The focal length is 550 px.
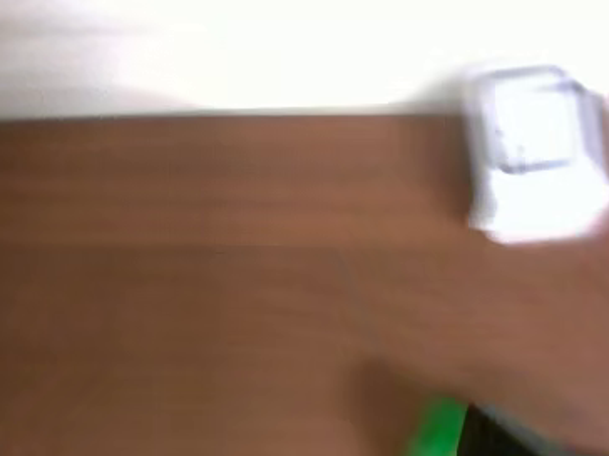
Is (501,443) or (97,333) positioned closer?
(501,443)

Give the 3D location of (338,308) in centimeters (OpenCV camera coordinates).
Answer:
(2.9, 7.3, 50.3)

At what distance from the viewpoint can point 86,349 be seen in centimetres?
48.0

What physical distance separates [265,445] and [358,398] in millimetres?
88

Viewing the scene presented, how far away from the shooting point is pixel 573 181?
0.48 metres

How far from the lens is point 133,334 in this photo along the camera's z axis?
48.7 cm

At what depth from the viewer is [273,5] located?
46.4 centimetres

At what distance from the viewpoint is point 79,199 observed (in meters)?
0.55

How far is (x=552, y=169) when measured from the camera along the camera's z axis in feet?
1.59

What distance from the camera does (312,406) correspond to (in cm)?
46.3

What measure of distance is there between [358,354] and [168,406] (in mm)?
173

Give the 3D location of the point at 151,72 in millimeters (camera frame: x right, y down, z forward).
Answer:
(-157, -159, 544)

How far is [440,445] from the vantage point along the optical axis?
452 millimetres

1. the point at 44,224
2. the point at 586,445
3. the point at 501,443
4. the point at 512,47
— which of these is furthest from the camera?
the point at 44,224

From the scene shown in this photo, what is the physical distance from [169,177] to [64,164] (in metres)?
0.12

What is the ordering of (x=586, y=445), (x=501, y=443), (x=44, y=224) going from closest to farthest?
(x=501, y=443), (x=586, y=445), (x=44, y=224)

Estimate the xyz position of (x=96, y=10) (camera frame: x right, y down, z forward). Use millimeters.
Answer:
(-188, -197, 475)

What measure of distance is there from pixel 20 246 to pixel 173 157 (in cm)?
18.4

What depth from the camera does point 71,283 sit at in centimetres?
50.9

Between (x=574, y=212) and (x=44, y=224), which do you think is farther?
(x=44, y=224)

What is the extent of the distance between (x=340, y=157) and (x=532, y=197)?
186 millimetres

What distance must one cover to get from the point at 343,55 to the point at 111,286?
309 millimetres

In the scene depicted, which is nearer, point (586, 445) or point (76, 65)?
point (586, 445)
